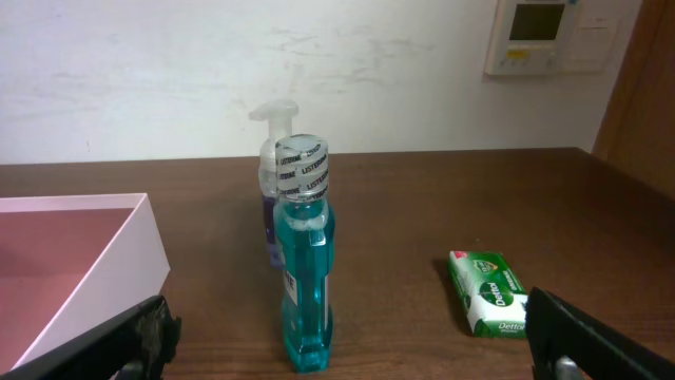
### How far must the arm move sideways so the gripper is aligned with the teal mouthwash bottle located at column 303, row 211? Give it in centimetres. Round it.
To line the gripper up with the teal mouthwash bottle located at column 303, row 211, it needs to move 2 cm left.

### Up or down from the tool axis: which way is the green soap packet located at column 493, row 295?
In the end effector's frame, the vertical direction toward the green soap packet located at column 493, row 295 is down.

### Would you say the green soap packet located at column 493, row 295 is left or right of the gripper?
To grasp the green soap packet located at column 493, row 295, the jaws have to slide right.

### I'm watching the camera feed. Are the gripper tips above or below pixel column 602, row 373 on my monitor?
The gripper tips appear above pixel column 602, row 373 in the photo.

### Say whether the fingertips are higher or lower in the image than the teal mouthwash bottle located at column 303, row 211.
In the image, the fingertips appear lower than the teal mouthwash bottle located at column 303, row 211.

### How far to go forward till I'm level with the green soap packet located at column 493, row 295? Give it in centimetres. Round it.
The forward distance from the fingertips along the approach axis to the green soap packet located at column 493, row 295 is 16 cm.

